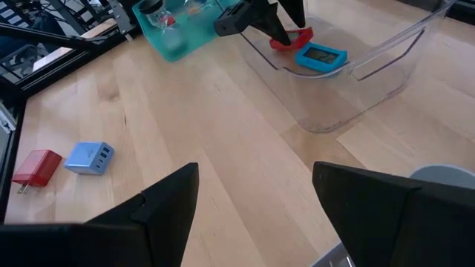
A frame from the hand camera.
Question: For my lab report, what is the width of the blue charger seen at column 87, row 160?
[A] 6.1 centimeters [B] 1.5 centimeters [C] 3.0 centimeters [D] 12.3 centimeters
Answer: [A] 6.1 centimeters

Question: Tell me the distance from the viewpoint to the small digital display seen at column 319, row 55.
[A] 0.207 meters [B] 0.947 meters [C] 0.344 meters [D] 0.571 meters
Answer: [C] 0.344 meters

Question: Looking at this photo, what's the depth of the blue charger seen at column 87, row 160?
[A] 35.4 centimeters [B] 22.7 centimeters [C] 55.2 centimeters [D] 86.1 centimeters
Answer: [A] 35.4 centimeters

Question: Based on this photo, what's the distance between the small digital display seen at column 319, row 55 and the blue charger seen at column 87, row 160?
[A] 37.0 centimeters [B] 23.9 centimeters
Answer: [A] 37.0 centimeters

